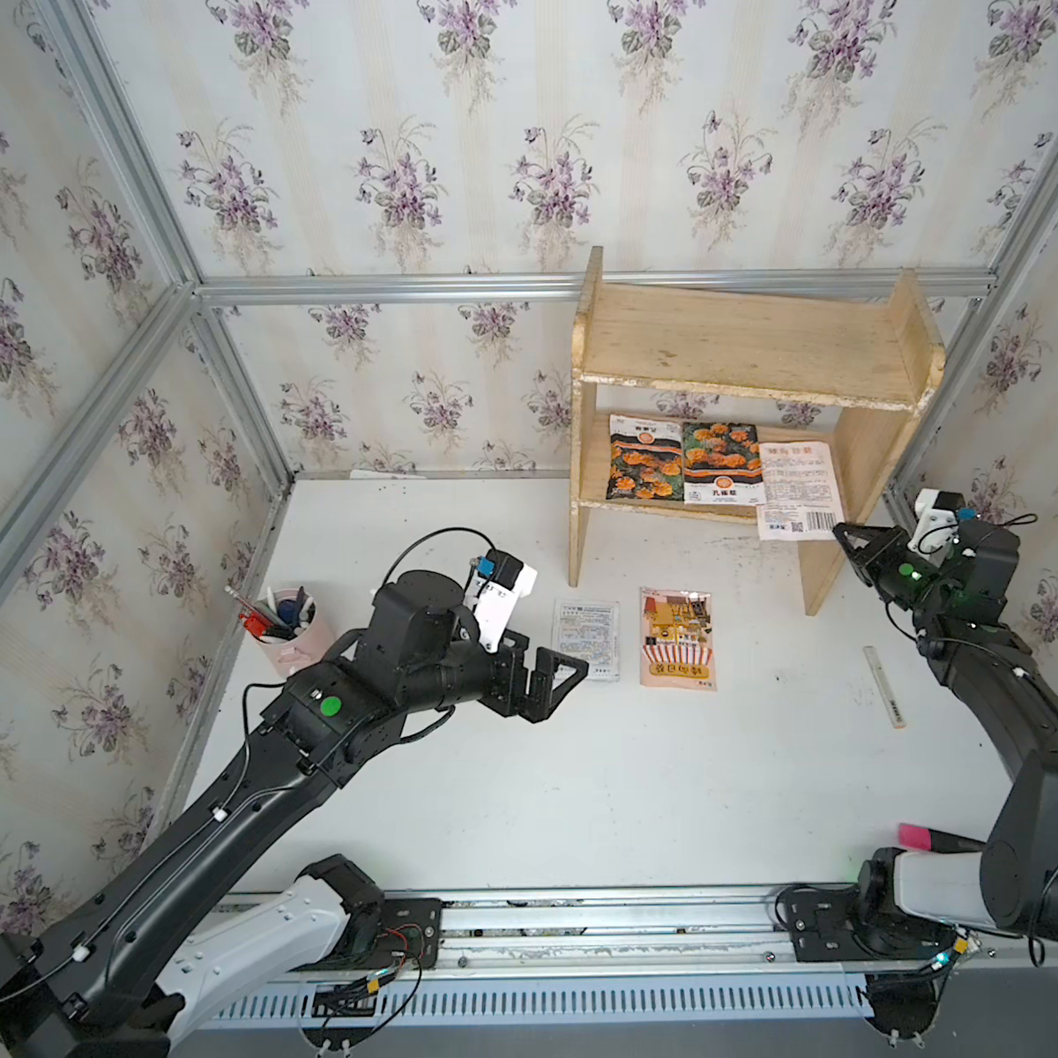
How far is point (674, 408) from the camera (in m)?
1.175
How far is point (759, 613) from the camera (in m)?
1.047
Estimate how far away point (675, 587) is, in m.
1.066
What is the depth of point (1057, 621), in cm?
90.5
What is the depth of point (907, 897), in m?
0.628
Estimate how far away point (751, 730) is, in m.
0.927
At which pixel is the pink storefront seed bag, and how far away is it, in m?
(675, 628), 1.011 m
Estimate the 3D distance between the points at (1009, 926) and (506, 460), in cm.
100.4
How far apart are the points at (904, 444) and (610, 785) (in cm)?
56.4
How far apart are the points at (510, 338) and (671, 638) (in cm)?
55.2
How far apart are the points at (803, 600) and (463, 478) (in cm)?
65.5
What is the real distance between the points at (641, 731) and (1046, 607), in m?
0.610
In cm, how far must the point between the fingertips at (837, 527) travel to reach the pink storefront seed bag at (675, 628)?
29.0
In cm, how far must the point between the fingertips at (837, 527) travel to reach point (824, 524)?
1.7
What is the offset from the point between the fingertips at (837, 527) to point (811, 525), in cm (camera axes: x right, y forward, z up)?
-3.0, 1.0, 0.2
